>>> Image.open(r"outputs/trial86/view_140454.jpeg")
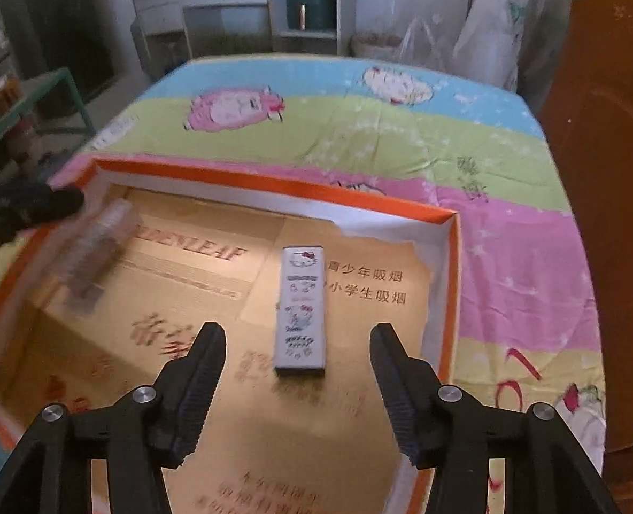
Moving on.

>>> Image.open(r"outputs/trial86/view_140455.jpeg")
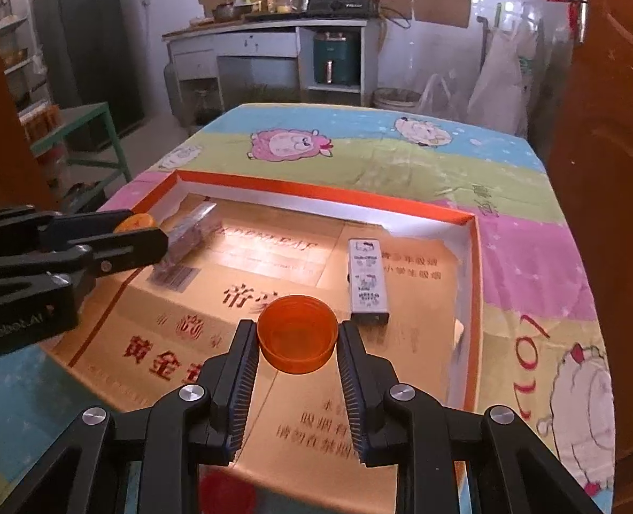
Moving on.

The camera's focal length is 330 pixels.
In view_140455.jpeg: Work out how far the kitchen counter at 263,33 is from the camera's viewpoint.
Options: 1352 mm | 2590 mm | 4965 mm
1352 mm
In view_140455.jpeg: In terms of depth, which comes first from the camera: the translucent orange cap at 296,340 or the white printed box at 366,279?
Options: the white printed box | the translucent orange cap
the translucent orange cap
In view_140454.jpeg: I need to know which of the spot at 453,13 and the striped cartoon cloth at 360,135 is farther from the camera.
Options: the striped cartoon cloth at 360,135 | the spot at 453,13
the spot at 453,13
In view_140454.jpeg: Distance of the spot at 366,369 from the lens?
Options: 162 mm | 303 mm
162 mm
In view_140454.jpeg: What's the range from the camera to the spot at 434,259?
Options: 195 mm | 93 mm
195 mm
